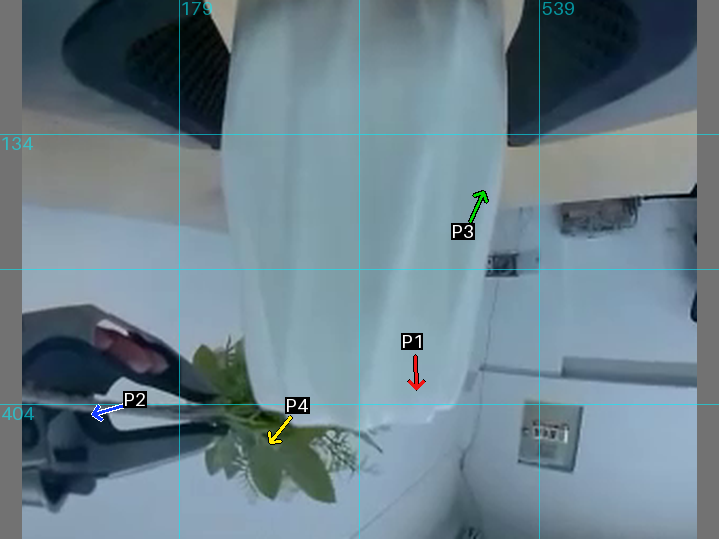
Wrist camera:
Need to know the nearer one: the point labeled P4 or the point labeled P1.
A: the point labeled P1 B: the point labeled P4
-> A
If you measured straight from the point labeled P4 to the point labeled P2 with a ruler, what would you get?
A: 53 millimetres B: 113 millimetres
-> B
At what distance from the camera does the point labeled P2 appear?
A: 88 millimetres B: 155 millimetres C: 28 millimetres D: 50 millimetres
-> B
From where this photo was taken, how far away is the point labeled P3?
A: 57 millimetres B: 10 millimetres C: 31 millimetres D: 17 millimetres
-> A
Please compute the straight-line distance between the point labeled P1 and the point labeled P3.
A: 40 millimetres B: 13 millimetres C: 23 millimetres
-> A
